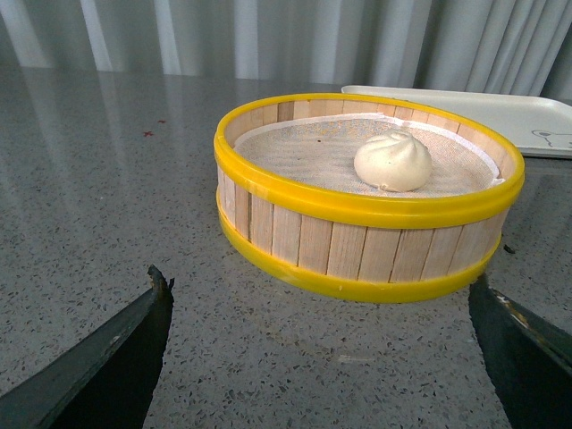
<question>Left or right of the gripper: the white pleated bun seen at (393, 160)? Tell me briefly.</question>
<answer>right</answer>
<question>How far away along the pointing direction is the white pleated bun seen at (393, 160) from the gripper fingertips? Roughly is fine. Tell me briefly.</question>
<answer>Something like 16 cm.</answer>
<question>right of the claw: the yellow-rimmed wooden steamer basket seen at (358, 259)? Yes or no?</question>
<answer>Yes.</answer>
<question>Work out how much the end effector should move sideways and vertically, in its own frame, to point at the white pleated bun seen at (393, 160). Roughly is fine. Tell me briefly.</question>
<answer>Go 7 cm to the right and 2 cm down.</answer>
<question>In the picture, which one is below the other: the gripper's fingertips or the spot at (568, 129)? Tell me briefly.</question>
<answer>In the picture, the gripper's fingertips are below the spot at (568, 129).</answer>
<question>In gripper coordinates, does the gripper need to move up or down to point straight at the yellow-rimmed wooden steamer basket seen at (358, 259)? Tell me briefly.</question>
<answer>The gripper should go down.</answer>
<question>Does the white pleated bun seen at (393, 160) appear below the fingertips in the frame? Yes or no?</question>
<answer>No.</answer>
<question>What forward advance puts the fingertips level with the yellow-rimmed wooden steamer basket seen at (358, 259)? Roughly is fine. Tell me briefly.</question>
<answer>About 8 cm.</answer>
